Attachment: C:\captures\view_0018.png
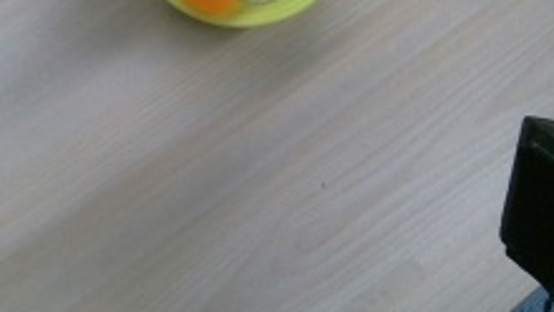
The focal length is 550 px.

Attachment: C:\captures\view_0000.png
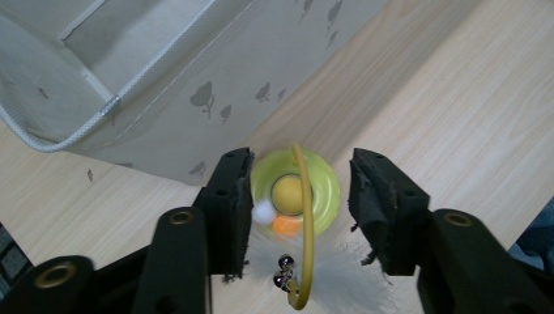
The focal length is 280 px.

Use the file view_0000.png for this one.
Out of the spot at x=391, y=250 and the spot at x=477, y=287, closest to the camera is the spot at x=477, y=287.
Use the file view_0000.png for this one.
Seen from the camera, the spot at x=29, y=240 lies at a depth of 12.8 inches.
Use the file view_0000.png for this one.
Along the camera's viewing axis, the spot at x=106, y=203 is 12.8 inches out.
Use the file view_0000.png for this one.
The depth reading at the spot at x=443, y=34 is 12.8 inches.
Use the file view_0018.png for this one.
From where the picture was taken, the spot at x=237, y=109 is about 9.3 inches away.
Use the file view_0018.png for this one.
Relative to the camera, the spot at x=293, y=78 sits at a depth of 9.5 inches.
